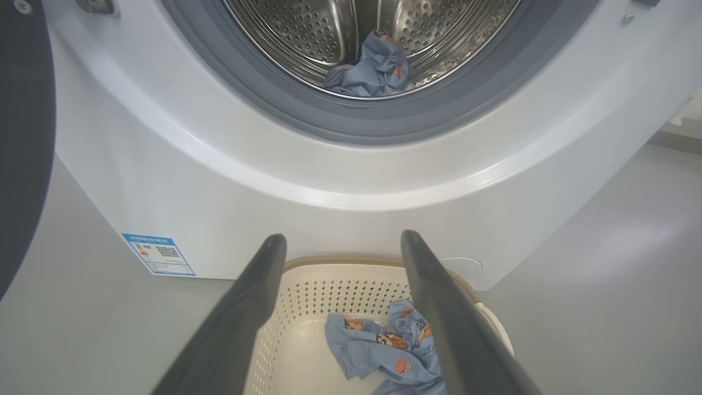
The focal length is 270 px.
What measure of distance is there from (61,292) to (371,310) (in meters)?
0.503

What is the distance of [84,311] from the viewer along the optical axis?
15.82 inches

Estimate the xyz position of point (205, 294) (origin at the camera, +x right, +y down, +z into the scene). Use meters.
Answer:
(-0.242, 0.139, 0.447)

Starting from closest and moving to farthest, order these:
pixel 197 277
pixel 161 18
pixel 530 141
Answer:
pixel 161 18 → pixel 530 141 → pixel 197 277

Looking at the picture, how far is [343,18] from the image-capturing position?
49.6cm

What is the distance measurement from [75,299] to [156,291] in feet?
0.396

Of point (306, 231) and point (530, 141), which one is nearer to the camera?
point (530, 141)

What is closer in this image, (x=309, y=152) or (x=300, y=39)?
(x=309, y=152)

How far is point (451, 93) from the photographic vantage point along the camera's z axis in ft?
0.871

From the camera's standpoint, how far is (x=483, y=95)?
0.242 meters

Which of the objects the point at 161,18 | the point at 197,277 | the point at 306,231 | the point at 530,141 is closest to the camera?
the point at 161,18

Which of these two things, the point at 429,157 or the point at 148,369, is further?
the point at 148,369

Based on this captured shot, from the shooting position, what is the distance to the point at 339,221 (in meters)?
0.337

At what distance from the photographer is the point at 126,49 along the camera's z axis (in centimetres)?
20.7

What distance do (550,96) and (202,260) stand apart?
47.4 cm

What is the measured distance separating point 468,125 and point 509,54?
6.8cm

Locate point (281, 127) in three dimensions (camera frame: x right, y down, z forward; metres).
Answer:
(-0.068, -0.083, 0.265)

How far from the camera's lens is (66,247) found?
456 mm

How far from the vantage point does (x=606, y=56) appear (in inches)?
8.54

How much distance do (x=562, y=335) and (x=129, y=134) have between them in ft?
2.347

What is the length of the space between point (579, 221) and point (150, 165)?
3.118ft

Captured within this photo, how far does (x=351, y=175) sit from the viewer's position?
1.015 ft

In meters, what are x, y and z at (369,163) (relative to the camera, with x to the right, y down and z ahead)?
(0.022, -0.054, 0.299)
